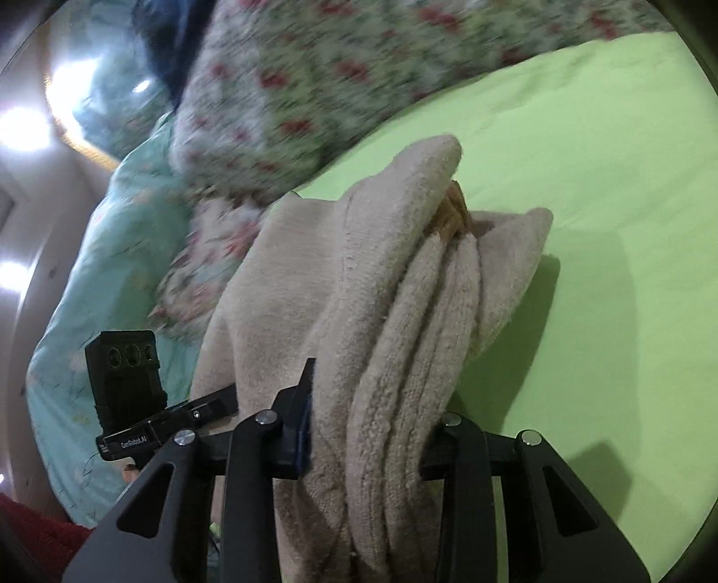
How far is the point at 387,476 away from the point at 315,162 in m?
0.505

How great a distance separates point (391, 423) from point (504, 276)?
0.268 ft

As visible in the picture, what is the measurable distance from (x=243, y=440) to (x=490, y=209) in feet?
0.736

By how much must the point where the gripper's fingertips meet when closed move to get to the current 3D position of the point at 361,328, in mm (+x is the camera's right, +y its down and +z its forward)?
(1, -24, -32)

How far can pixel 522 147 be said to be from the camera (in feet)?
0.605

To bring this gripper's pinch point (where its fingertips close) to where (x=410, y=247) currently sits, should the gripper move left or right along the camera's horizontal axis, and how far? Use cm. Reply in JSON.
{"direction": "right", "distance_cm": 2.1}

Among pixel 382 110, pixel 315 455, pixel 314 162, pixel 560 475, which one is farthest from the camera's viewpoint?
pixel 314 162

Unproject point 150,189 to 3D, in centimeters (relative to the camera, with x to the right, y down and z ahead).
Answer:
(-56.2, -28.3, 56.4)

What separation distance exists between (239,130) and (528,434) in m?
0.547

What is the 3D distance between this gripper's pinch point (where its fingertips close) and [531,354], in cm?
10.7

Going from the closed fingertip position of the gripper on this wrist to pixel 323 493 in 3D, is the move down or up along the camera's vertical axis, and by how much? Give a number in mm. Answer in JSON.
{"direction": "down", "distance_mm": 33}

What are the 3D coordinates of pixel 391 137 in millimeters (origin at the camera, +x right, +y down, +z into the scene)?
(48, -209, 328)

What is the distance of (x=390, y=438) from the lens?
79 millimetres

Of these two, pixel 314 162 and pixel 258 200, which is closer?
pixel 314 162

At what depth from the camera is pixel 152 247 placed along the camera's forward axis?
1.918 ft

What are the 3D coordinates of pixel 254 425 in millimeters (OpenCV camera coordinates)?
(-33, 43, 78)

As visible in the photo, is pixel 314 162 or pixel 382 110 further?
pixel 314 162

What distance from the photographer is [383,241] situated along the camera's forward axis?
0.368 ft

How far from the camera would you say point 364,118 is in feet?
1.171

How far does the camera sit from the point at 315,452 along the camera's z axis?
82 millimetres

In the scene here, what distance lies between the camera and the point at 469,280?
104 millimetres

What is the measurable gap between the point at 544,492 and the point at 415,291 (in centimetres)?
8.1

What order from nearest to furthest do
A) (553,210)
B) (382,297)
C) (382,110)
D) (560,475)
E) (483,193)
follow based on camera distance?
1. (560,475)
2. (382,297)
3. (553,210)
4. (483,193)
5. (382,110)

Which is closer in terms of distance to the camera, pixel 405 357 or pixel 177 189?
pixel 405 357

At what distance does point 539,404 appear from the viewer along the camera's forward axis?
0.125m

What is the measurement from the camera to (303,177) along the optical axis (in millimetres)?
519

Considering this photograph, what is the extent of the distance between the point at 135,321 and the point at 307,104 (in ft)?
2.166
